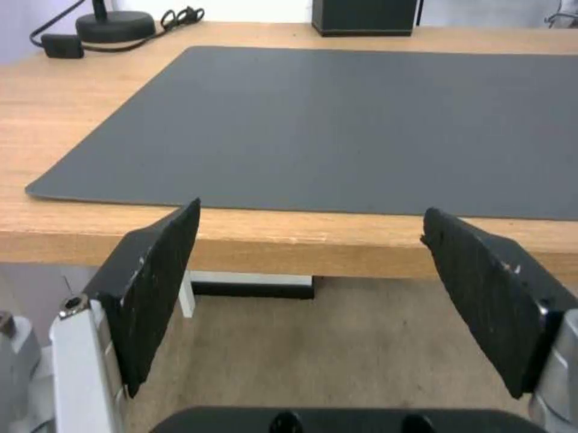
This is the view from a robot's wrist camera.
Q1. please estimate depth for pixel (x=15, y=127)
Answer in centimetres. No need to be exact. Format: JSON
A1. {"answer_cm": 29}

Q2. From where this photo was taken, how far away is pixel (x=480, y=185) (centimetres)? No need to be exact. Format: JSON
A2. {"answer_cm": 24}

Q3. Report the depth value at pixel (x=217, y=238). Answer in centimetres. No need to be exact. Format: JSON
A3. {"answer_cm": 19}

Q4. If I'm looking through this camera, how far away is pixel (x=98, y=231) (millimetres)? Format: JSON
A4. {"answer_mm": 196}

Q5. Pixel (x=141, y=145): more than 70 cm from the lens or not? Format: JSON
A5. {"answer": false}

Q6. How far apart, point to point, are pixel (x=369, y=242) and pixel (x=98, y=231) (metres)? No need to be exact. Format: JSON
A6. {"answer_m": 0.18}

